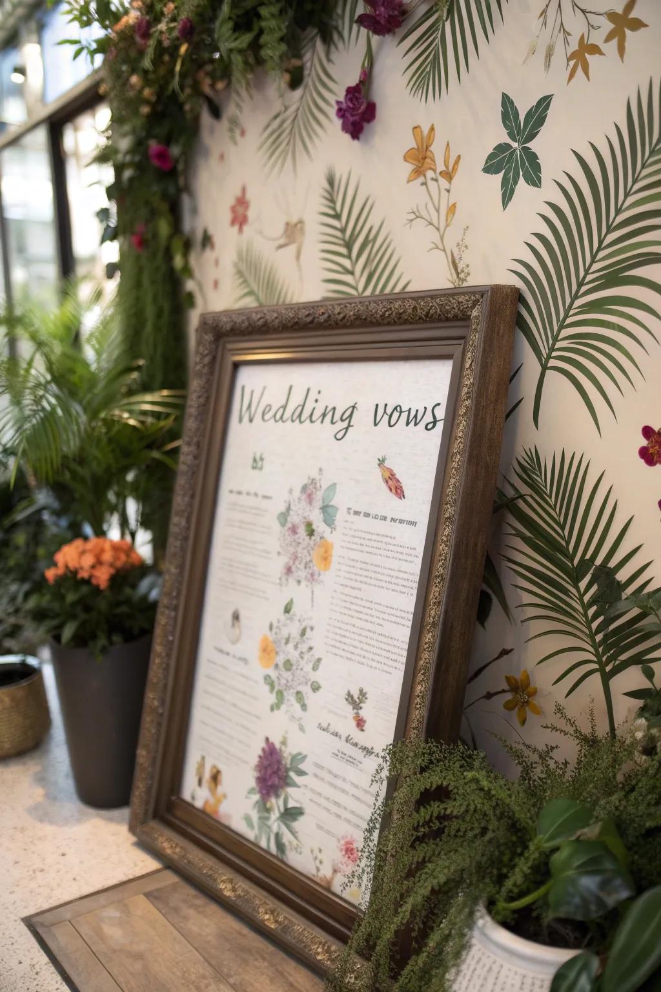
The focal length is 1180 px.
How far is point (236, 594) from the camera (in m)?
1.79
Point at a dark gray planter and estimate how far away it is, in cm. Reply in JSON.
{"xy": [102, 716], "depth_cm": 193.1}
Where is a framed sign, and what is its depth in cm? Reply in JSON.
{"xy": [314, 589], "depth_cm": 165.1}
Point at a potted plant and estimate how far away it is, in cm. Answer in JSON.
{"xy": [98, 657], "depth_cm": 190.8}
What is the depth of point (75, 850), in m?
1.83
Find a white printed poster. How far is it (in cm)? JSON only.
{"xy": [312, 600], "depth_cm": 165.2}
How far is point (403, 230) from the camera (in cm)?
168.9
